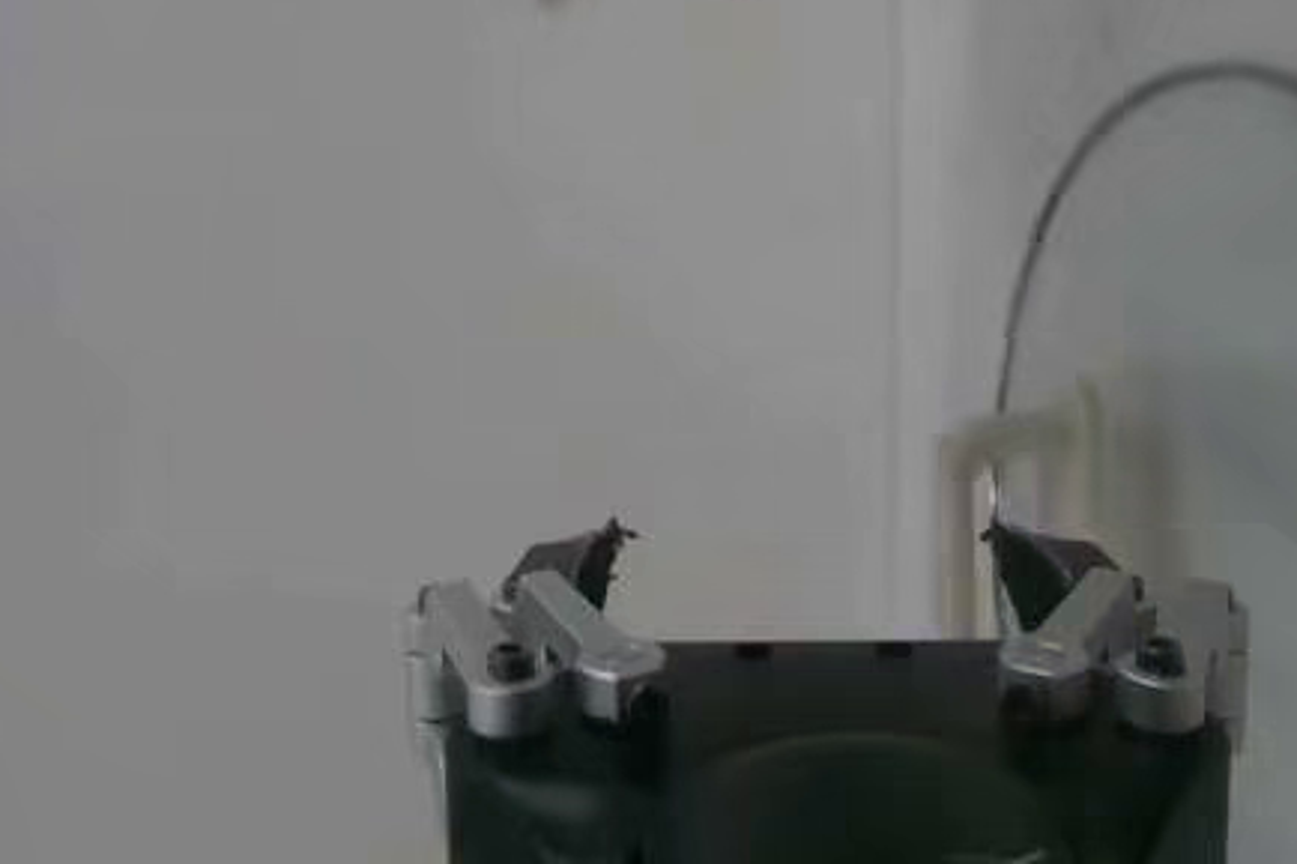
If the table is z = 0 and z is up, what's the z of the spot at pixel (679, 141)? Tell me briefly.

Its height is 5.5 inches.

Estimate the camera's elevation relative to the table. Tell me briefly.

The camera is at 6.0 inches.

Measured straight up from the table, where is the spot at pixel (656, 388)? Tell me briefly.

It's 6.1 inches up.

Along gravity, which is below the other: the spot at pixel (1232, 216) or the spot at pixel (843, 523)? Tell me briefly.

It's the spot at pixel (1232, 216).

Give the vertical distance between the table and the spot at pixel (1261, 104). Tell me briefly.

It's 0.0 inches up.

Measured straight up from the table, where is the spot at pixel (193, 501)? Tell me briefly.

It's 17.2 inches up.

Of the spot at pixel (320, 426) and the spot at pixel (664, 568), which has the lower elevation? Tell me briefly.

The spot at pixel (664, 568) is lower.

